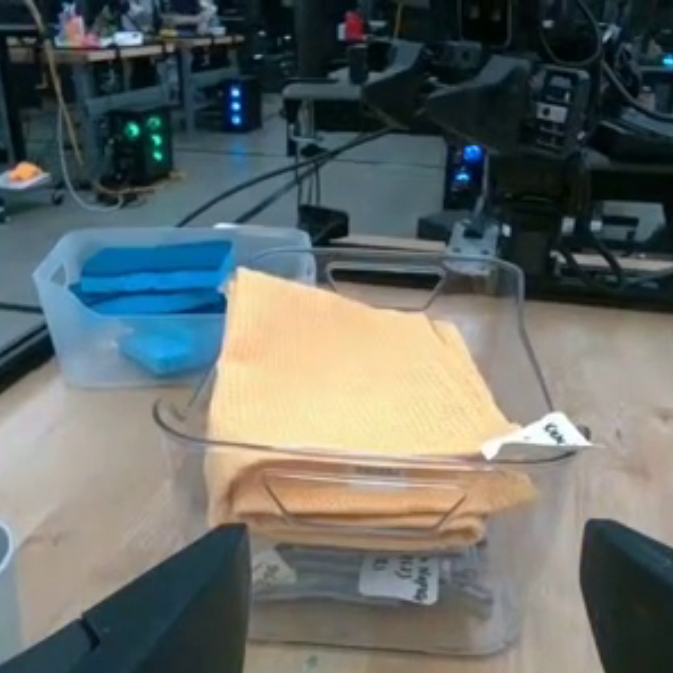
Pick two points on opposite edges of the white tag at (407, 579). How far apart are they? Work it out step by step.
Physical span: about 3.0 cm
Endpoints: (360, 579), (437, 579)
Span in the image = 437 - 360 = 77 px
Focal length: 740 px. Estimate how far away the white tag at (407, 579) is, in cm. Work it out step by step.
Distance from the camera = focal length * physical span / span in the image = 740 * 3.0 / 77 = 28.8 cm
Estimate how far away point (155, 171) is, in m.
4.908
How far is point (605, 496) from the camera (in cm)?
42.7
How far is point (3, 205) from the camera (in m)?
4.247
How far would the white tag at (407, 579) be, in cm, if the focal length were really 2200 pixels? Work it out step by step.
Distance from the camera = focal length * physical span / span in the image = 2200 * 3.0 / 77 = 85.7 cm
